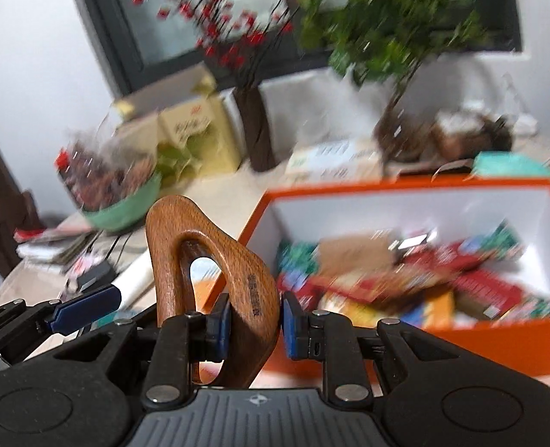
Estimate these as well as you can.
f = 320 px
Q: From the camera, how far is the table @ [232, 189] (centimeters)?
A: 58.7 centimeters
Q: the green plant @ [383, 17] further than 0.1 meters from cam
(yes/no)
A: Yes
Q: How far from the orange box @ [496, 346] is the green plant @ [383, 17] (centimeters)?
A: 39.2 centimeters
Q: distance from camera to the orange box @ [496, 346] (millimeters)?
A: 172 millimeters
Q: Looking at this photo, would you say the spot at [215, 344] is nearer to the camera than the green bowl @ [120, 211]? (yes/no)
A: Yes
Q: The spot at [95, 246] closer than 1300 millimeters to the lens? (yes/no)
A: Yes
